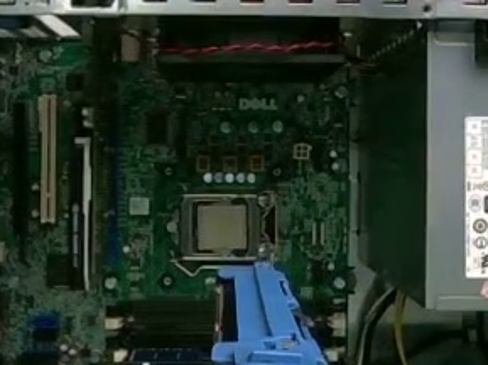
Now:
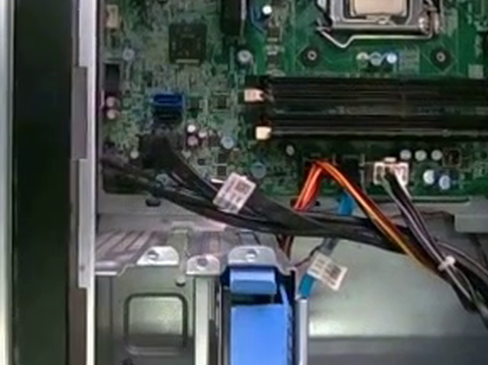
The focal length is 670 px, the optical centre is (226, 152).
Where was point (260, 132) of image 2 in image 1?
[117, 356]
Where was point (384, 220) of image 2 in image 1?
out of view
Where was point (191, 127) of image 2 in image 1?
[63, 346]
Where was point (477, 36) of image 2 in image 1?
[308, 262]
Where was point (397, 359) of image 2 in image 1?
out of view
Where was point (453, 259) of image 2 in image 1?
out of view
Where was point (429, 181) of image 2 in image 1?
out of view
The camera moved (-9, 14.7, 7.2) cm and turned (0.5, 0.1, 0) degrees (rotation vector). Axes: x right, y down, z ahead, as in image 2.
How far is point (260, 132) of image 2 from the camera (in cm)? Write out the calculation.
Same point in image 1: (117, 356)
Lens distortion: small
Without the rotation = (117, 356) rotated by (-0.5, -0.1, 0) degrees = (116, 362)
Parallax in y = 362 - 132 = 230 px
Pixels from centre = 362 - 152 = 210 px
Depth = (focal length × move down - pixels from centre × move ahead) / parallax = (670 × 14.7 - 210 × 7.2) / 230 = (9849 - 1512) / 230 = 8337 / 230 = 36.2 cm
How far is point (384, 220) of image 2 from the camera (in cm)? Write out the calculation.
Same point in image 1: out of view, so can't triangulate
Estimated depth ≈ 33.1 cm
